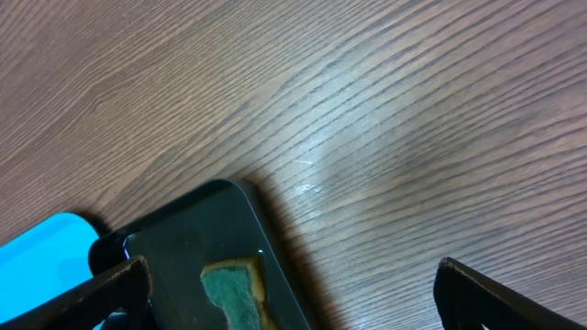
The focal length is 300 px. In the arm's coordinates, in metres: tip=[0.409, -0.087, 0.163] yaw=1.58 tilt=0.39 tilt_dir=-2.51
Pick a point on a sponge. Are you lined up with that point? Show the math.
Sponge: at (233, 293)
Going straight down, the gripper lands at: (338, 182)
Error right in the picture ≈ -0.089 m
Error up in the picture ≈ -0.100 m
Picture right, in the arm's axes = (cos(yaw), sin(yaw)) = (cos(1.58), sin(1.58)) = (-0.009, 1.000)
Picture up, in the arm's axes = (-sin(yaw), cos(yaw)) = (-1.000, -0.009)
Move = error right · picture right + error up · picture up = -0.089 · (-0.009, 1.000) + (-0.100) · (-1.000, -0.009) = (0.101, -0.088) m
New position = tip + move = (0.409, -0.087) + (0.101, -0.088) = (0.510, -0.175) m
Distance to move = √(0.101² + (-0.088)²) = 0.134 m
Lined up (within 0.02 m)? 0.134 ≥ 0.02, so no
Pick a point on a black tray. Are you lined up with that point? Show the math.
Black tray: at (183, 239)
Going straight down, the gripper lands at: (338, 182)
Error right in the picture ≈ -0.154 m
Error up in the picture ≈ -0.065 m
Picture right, in the arm's axes = (cos(yaw), sin(yaw)) = (cos(1.58), sin(1.58)) = (-0.009, 1.000)
Picture up, in the arm's axes = (-sin(yaw), cos(yaw)) = (-1.000, -0.009)
Move = error right · picture right + error up · picture up = -0.154 · (-0.009, 1.000) + (-0.065) · (-1.000, -0.009) = (0.066, -0.153) m
New position = tip + move = (0.409, -0.087) + (0.066, -0.153) = (0.475, -0.240) m
Distance to move = √(0.066² + (-0.153)²) = 0.167 m
Lined up (within 0.02 m)? 0.167 ≥ 0.02, so no
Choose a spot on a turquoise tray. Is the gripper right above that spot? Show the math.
Turquoise tray: at (46, 247)
Going straight down, the gripper lands at: (338, 182)
Error right in the picture ≈ -0.349 m
Error up in the picture ≈ -0.097 m
Picture right, in the arm's axes = (cos(yaw), sin(yaw)) = (cos(1.58), sin(1.58)) = (-0.009, 1.000)
Picture up, in the arm's axes = (-sin(yaw), cos(yaw)) = (-1.000, -0.009)
Move = error right · picture right + error up · picture up = -0.349 · (-0.009, 1.000) + (-0.097) · (-1.000, -0.009) = (0.100, -0.348) m
New position = tip + move = (0.409, -0.087) + (0.100, -0.348) = (0.509, -0.435) m
Distance to move = √(0.100² + (-0.348)²) = 0.362 m
Lined up (within 0.02 m)? 0.362 ≥ 0.02, so no
